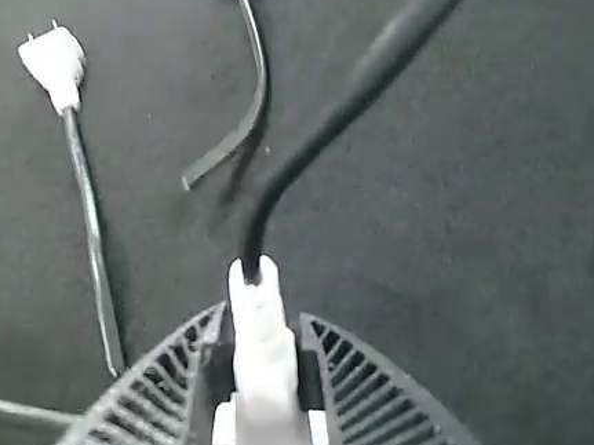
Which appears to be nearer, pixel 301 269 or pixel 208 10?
pixel 301 269

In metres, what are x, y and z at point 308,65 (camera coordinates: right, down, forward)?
(0.004, -0.059, 0.240)

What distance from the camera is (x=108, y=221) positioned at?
22.0 cm

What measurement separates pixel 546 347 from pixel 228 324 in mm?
81

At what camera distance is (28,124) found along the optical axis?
0.873ft

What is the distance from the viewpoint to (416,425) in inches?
3.81

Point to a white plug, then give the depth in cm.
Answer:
(258,367), 11.7 cm

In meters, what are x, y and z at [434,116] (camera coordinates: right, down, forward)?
(0.046, -0.035, 0.208)

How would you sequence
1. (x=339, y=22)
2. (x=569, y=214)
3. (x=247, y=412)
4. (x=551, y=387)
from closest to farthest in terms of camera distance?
(x=247, y=412), (x=551, y=387), (x=569, y=214), (x=339, y=22)

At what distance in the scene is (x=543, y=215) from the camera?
0.574 ft

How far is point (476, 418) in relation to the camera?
0.149 meters

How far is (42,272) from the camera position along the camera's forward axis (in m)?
0.214

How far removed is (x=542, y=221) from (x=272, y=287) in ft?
0.296

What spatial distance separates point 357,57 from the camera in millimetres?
235

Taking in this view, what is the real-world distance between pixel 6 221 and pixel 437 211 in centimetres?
15.7

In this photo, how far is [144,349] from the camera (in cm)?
18.4

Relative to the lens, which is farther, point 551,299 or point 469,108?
point 469,108

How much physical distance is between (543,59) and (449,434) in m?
0.157
